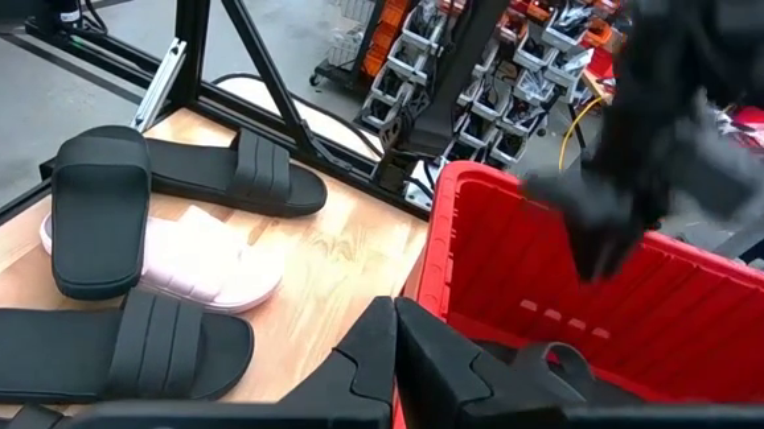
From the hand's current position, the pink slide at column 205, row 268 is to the left.
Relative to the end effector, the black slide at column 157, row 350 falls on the left.
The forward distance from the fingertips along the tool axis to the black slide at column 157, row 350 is 20.3cm.
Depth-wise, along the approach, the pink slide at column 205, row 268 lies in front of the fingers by 30.5cm.
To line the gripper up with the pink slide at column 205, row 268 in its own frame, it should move 15.9cm left and 12.5cm down.
